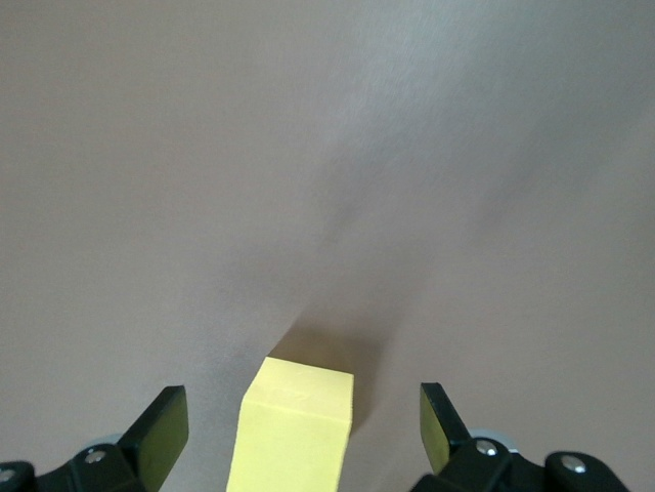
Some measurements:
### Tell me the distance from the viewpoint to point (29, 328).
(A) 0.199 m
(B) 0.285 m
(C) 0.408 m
B

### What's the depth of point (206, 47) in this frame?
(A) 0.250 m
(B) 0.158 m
A

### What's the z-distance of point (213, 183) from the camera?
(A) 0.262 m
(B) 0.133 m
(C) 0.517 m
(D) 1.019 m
A

